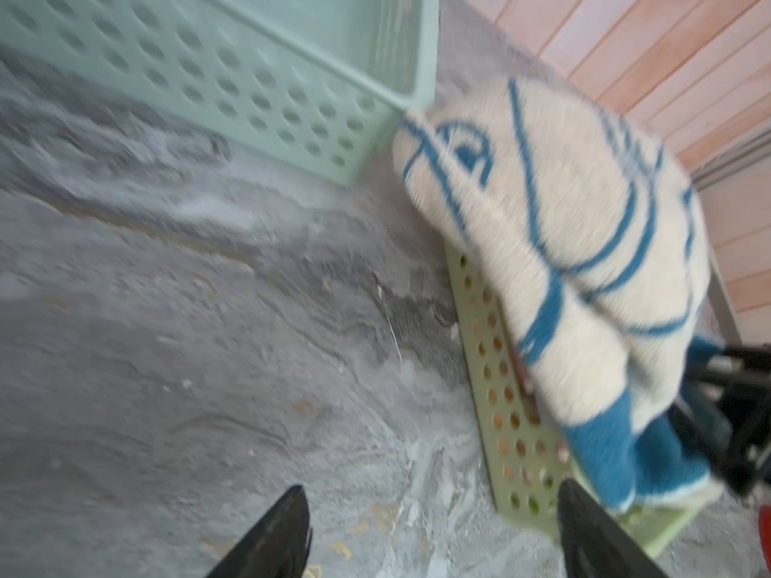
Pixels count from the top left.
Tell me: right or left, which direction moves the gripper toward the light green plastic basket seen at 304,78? left
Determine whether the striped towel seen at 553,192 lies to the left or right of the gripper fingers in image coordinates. right
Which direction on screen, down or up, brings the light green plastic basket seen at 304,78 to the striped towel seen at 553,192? down
